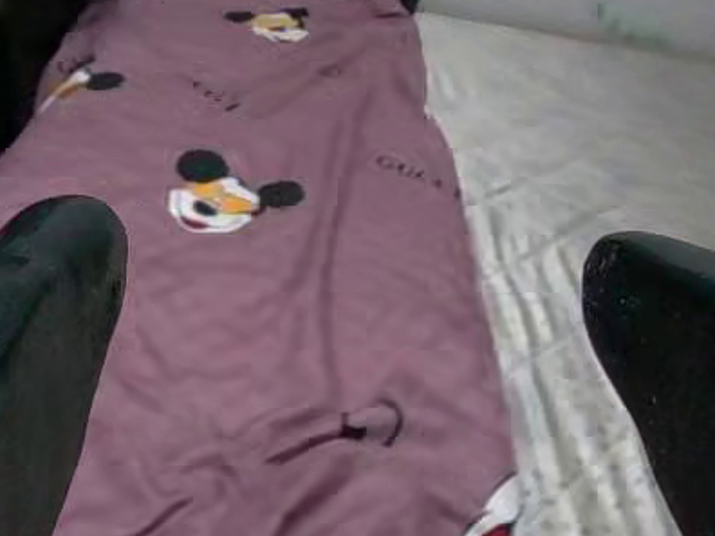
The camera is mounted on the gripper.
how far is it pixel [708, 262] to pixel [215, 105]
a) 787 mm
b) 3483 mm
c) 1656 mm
a)
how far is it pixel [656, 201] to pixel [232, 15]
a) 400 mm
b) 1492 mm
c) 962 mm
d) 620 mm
d)
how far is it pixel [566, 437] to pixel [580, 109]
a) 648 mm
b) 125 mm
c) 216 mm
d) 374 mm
a)
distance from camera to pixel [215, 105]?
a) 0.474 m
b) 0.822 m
b)
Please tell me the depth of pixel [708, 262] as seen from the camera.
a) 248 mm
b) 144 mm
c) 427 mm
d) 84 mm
d)
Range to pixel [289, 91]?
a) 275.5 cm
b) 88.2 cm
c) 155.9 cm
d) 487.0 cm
b)
